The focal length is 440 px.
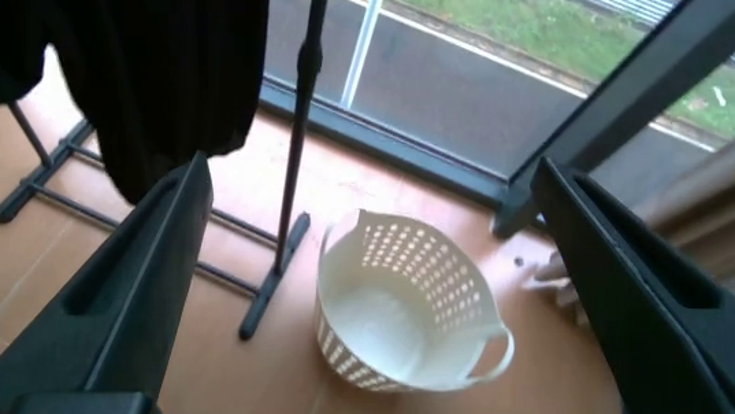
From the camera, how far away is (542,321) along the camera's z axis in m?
1.544

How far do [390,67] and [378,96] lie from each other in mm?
137

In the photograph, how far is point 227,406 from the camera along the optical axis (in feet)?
3.622

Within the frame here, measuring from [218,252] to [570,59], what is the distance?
3.693 feet

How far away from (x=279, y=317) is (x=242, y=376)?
0.197 metres

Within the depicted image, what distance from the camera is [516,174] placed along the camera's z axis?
1624 mm

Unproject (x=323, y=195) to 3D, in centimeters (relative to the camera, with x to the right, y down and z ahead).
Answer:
(-14.7, -3.7, 152.0)

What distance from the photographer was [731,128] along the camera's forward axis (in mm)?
1100

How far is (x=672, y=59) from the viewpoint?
0.957 m

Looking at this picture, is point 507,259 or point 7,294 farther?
point 507,259

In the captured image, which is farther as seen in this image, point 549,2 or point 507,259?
point 507,259

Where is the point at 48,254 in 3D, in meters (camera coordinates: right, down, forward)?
(-0.838, 0.125, 1.121)

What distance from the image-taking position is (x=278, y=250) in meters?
1.163

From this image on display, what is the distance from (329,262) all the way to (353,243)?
95mm

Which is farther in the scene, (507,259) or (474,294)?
(507,259)

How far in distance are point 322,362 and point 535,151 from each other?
3.160 ft

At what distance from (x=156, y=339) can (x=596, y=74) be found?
1.325 meters

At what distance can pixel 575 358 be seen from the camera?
1.511 m

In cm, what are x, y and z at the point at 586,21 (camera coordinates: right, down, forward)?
(53.7, -45.4, 110.1)

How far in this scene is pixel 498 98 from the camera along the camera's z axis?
54.51 inches

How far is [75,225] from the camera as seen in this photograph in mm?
1177
